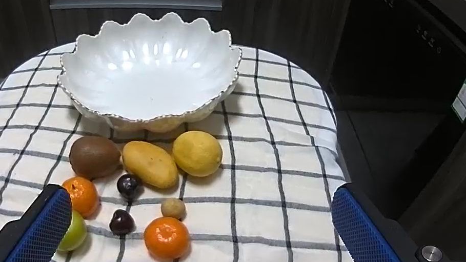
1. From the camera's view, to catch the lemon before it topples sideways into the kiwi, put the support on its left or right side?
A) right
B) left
B
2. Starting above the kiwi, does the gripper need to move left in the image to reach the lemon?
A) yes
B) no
B
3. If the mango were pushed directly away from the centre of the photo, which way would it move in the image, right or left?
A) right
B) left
B
